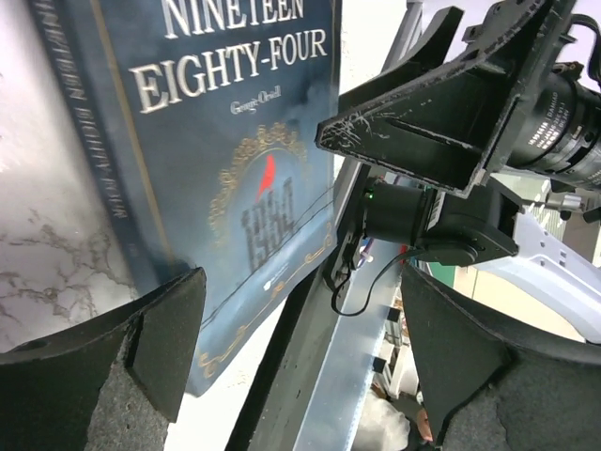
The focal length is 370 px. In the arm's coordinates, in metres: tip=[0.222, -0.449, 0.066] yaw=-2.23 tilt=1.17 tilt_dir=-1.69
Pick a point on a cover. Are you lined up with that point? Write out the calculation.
Cover: pixel (199, 99)
Spot straight below the gripper: (220, 253)
Offset right in the image ≈ -0.008 m
Offset up in the image ≈ 0.066 m
Image right, in the arm's axes = (cos(yaw), sin(yaw)) = (cos(-2.23), sin(-2.23)) = (-0.612, -0.790)
Image up, in the arm's axes = (-sin(yaw), cos(yaw)) = (0.790, -0.612)
Move = offset right · image right + offset up · image up = -0.008 · (-0.612, -0.790) + 0.066 · (0.790, -0.612) = (0.057, -0.034) m
New position = tip + move = (0.222, -0.449) + (0.057, -0.034) = (0.279, -0.483) m
Length of the move = √(0.057² + (-0.034)²) = 0.066 m
Lined up (within 0.02 m)? 0.066 ≥ 0.02, so no
